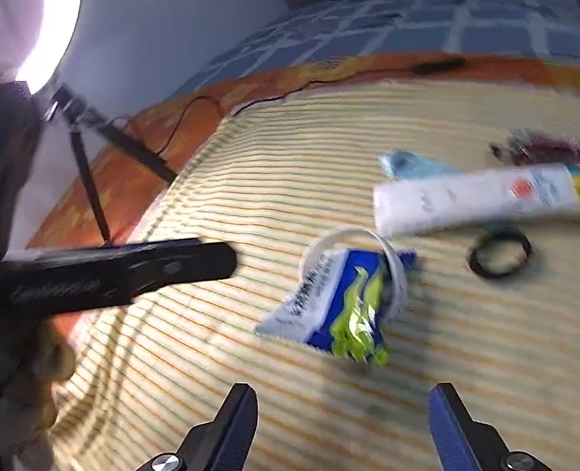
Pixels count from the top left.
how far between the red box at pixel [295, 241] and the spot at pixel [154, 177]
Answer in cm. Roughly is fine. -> There isn't a red box in this view.
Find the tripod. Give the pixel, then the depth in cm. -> [85, 169], 40cm
